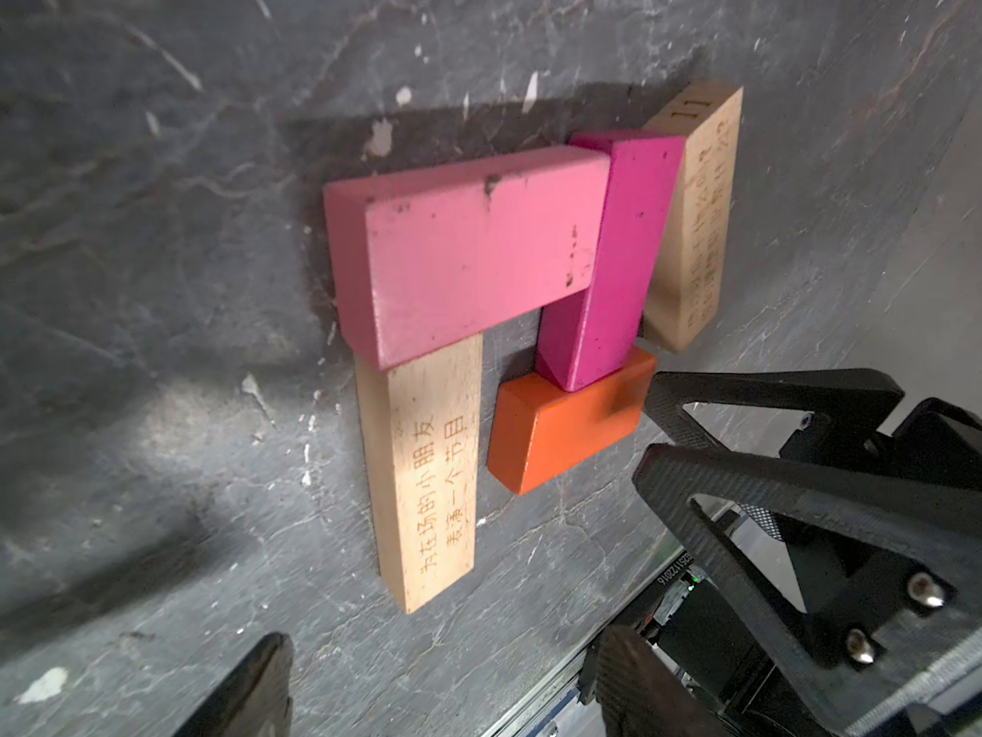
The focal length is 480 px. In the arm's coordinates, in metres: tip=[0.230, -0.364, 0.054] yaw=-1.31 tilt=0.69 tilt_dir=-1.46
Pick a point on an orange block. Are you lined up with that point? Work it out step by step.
Orange block: pixel (565, 421)
Going straight down, the gripper lands at: (345, 534)
Offset right in the image ≈ 0.063 m
Offset up in the image ≈ 0.014 m
Image right, in the arm's axes = (cos(yaw), sin(yaw)) = (cos(-1.31), sin(-1.31)) = (0.258, -0.966)
Image up, in the arm's axes = (-sin(yaw), cos(yaw)) = (0.966, 0.258)
Move = offset right × image right + offset up × image up = 0.063 × (0.258, -0.966) + 0.014 × (0.966, 0.258) = (0.030, -0.057) m
Target = tip + move = (0.230, -0.364) + (0.030, -0.057) = (0.260, -0.421) m
Length of the move = √(0.030² + (-0.057)²) = 0.064 m
Lined up (within 0.02 m)? 0.064 ≥ 0.02, so no
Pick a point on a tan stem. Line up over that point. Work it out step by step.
Tan stem: pixel (425, 473)
Going straight down, the gripper lands at: (345, 534)
Offset right in the image ≈ 0.015 m
Offset up in the image ≈ 0.021 m
Image right, in the arm's axes = (cos(yaw), sin(yaw)) = (cos(-1.31), sin(-1.31)) = (0.258, -0.966)
Image up, in the arm's axes = (-sin(yaw), cos(yaw)) = (0.966, 0.258)
Move = offset right × image right + offset up × image up = 0.015 × (0.258, -0.966) + 0.021 × (0.966, 0.258) = (0.024, -0.009) m
Target = tip + move = (0.230, -0.364) + (0.024, -0.009) = (0.254, -0.373) m
Length of the move = √(0.024² + (-0.009)²) = 0.026 m
Already lined up (within 0.02 m)? 0.026 ≥ 0.02, so no
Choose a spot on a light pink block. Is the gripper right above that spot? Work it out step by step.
Light pink block: pixel (469, 243)
Going straight down, the gripper lands at: (345, 534)
Offset right in the image ≈ 0.025 m
Offset up in the image ≈ 0.069 m
Image right, in the arm's axes = (cos(yaw), sin(yaw)) = (cos(-1.31), sin(-1.31)) = (0.258, -0.966)
Image up, in the arm's axes = (-sin(yaw), cos(yaw)) = (0.966, 0.258)
Move = offset right × image right + offset up × image up = 0.025 × (0.258, -0.966) + 0.069 × (0.966, 0.258) = (0.073, -0.006) m
Target = tip + move = (0.230, -0.364) + (0.073, -0.006) = (0.303, -0.370) m
Length of the move = √(0.073² + (-0.006)²) = 0.073 m
Lined up (within 0.02 m)? 0.073 ≥ 0.02, so no
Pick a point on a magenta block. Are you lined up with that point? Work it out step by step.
Magenta block: pixel (608, 258)
Going straight down, the gripper lands at: (345, 534)
Offset right in the image ≈ 0.069 m
Offset up in the image ≈ 0.057 m
Image right, in the arm's axes = (cos(yaw), sin(yaw)) = (cos(-1.31), sin(-1.31)) = (0.258, -0.966)
Image up, in the arm's axes = (-sin(yaw), cos(yaw)) = (0.966, 0.258)
Move = offset right × image right + offset up × image up = 0.069 × (0.258, -0.966) + 0.057 × (0.966, 0.258) = (0.073, -0.052) m
Target = tip + move = (0.230, -0.364) + (0.073, -0.052) = (0.303, -0.416) m
Length of the move = √(0.073² + (-0.052)²) = 0.090 m
Lined up (within 0.02 m)? 0.090 ≥ 0.02, so no
